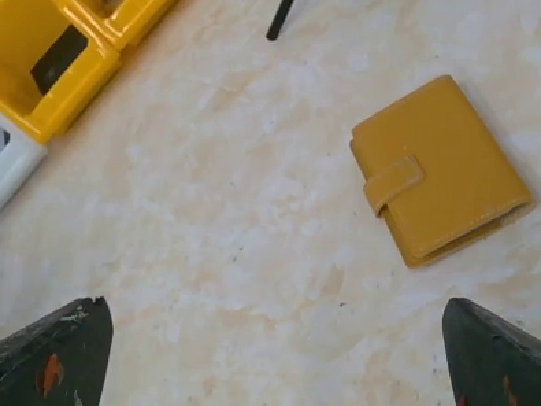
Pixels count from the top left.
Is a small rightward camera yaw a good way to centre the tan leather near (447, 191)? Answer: yes
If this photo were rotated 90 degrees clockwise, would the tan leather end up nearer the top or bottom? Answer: bottom
